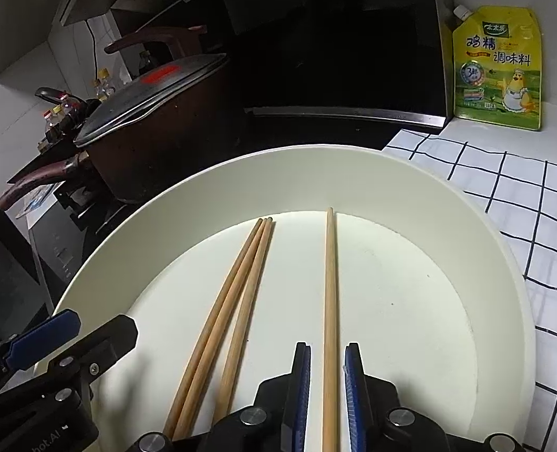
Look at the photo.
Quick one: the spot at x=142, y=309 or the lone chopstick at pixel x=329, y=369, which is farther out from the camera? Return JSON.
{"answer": "spot at x=142, y=309"}
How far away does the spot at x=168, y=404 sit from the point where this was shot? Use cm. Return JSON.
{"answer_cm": 17.4}
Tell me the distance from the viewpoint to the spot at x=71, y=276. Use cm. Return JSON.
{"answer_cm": 40.3}
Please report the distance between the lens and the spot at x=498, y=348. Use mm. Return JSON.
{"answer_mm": 106}
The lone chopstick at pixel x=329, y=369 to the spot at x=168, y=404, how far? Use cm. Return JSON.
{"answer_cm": 10.7}
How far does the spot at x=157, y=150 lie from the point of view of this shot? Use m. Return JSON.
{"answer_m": 0.281}
